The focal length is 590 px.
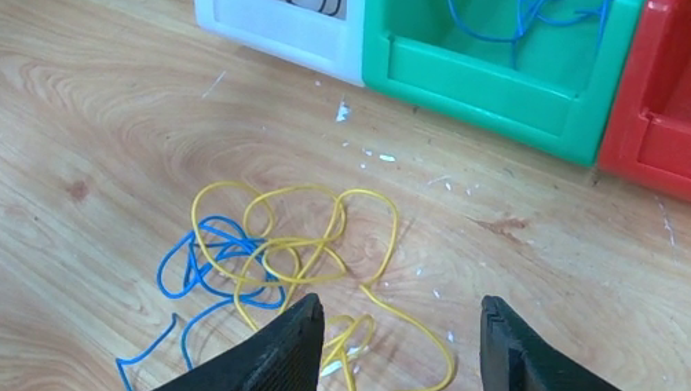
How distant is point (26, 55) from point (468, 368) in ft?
1.296

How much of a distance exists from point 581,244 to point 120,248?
0.251m

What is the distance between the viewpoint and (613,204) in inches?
9.93

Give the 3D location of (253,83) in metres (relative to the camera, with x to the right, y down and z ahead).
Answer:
(-0.052, -0.066, 0.369)

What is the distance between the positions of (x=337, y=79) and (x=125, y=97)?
0.541 ft

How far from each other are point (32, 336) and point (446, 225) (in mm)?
239

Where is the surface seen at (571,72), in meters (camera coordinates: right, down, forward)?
(0.113, -0.062, 0.287)

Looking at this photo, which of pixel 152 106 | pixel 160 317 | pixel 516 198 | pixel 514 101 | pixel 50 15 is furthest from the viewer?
pixel 50 15

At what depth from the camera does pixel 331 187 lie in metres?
0.315

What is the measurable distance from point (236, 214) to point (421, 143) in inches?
4.24

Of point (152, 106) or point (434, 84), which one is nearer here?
point (434, 84)

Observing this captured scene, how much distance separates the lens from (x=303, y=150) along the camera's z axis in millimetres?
332

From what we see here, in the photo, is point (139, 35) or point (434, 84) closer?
point (434, 84)

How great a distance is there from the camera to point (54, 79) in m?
0.442

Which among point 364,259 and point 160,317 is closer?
point 364,259

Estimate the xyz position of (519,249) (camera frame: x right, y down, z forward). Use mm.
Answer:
(79, 25, 260)

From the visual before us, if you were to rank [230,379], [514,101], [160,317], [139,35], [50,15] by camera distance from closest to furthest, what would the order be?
[230,379], [514,101], [160,317], [139,35], [50,15]

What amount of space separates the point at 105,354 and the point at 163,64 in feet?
0.617

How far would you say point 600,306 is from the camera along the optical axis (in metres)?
0.236

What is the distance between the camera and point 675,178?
213 mm

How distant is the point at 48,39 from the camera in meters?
0.465

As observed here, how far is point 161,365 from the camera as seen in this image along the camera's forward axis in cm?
30.7

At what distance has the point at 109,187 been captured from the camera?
37.6 centimetres
